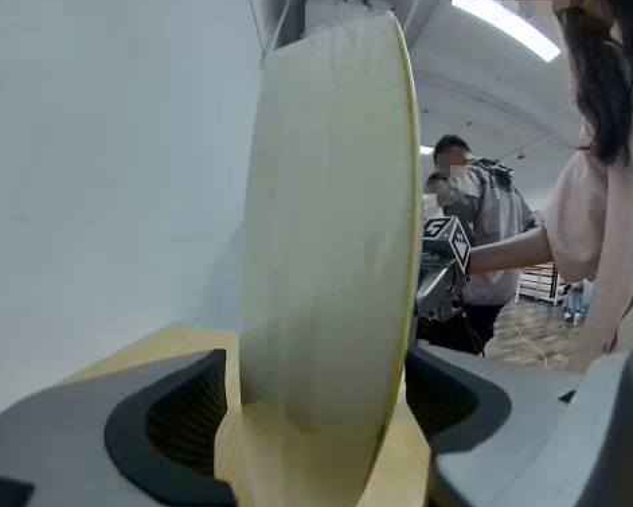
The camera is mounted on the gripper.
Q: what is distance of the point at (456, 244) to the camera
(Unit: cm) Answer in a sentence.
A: The point at (456, 244) appears at a camera distance of 25.7 cm.
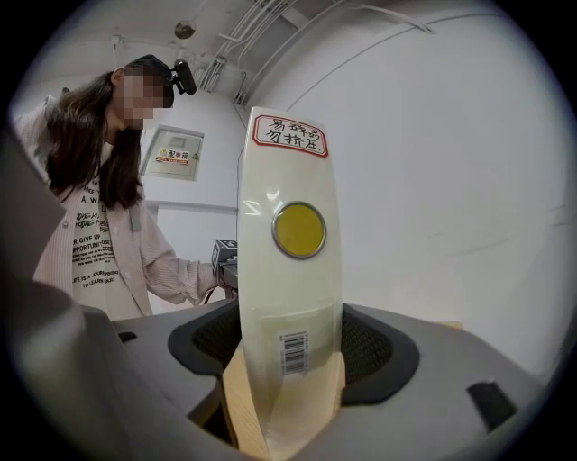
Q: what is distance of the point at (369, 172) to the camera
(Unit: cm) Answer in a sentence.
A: The point at (369, 172) appears at a camera distance of 47.5 cm.
